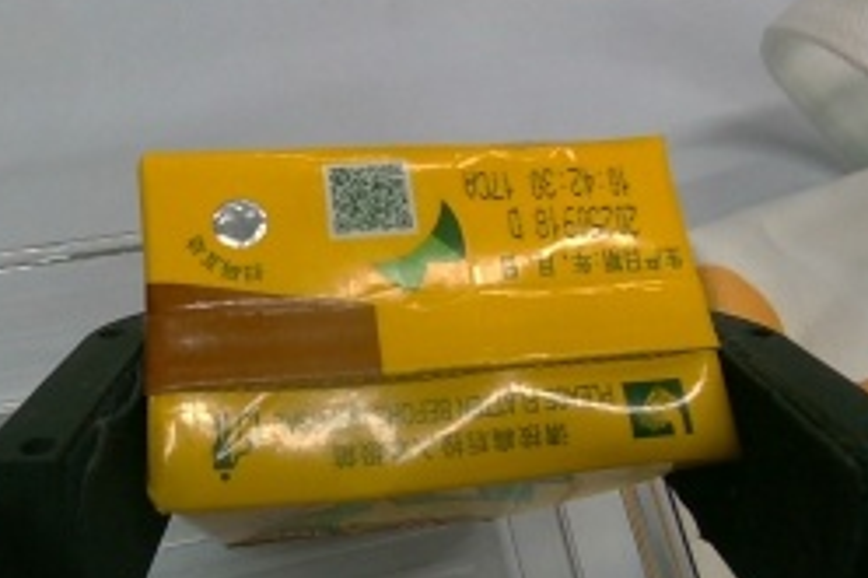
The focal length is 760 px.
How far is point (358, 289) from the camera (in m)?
0.07
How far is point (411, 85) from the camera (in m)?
0.23
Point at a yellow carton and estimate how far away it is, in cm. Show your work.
Location: (432, 345)
Edge pixels: (147, 348), (710, 329)
Size in pixels = sqrt((710 - 147)^2 + (348 - 329)^2) = 563 px
Physical size ≈ 5.7 cm
Depth = focal length * physical size / size in pixels = 760 * 5.7 / 563 = 7.7 cm
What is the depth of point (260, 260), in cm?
7.4
